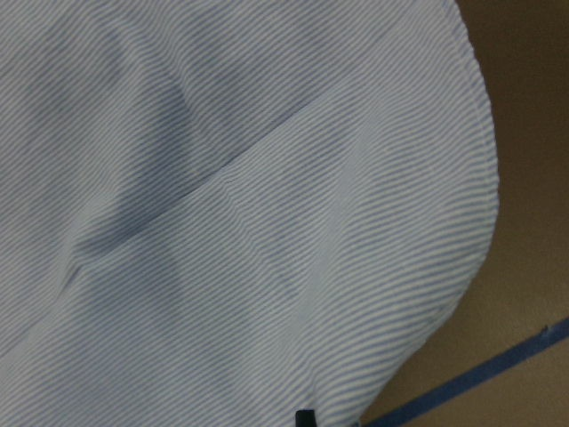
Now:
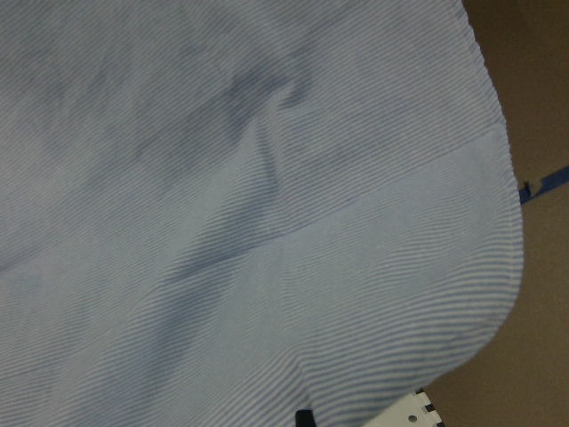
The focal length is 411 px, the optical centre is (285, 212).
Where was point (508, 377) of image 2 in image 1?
out of view
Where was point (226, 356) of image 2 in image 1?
out of view
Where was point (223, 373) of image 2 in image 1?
out of view
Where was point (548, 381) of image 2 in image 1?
out of view
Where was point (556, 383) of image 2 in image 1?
out of view
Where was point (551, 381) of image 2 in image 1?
out of view
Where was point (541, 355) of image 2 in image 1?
out of view
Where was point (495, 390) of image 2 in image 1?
out of view
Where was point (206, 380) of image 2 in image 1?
out of view
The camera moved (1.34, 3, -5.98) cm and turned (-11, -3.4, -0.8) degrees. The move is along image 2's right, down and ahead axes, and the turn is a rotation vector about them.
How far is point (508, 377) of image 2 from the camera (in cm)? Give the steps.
Match in image 1: out of view, so can't triangulate
Depth ≈ 30.6 cm
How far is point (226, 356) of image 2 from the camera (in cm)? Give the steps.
Match in image 1: out of view, so can't triangulate
Depth ≈ 19.9 cm
